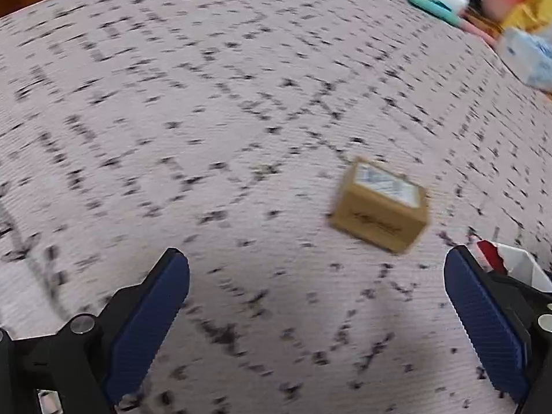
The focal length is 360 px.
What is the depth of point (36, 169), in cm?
14.2
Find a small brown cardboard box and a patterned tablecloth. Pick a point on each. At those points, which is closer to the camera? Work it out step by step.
Small brown cardboard box: pixel (380, 210), depth ≈ 17.1 cm
Patterned tablecloth: pixel (141, 109), depth ≈ 19.2 cm
Depths: 17.1 < 19.2
Closer: small brown cardboard box
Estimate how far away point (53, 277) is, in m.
0.116
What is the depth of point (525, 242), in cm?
23.3
